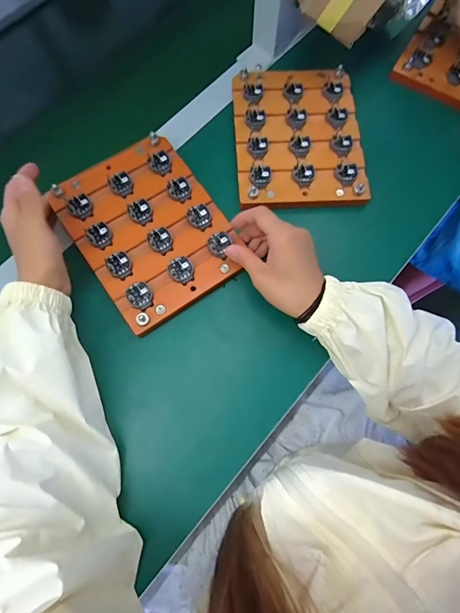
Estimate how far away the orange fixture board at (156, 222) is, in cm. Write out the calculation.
Opposite edges: (104, 160), (195, 301)
True size ≈ 18.2 cm
Apparent size = √((195 - 104)² + (301 - 160)²) = 168 px
Focal length ≈ 360 px
Depth = focal length · true size / apparent size = 360 · 18.2 / 168 = 39.0 cm
